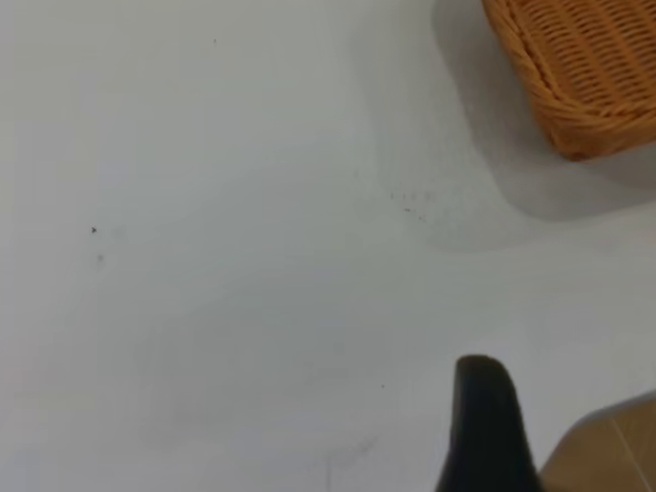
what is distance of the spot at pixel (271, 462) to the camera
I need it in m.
The depth is 0.425 m.
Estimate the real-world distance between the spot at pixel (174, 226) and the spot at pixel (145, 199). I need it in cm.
Around 2.9 cm.
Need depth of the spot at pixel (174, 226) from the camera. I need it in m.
Approximately 0.495 m.
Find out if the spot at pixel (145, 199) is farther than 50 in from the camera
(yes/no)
no
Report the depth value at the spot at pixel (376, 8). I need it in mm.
563 mm.
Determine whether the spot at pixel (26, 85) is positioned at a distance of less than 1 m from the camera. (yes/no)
yes
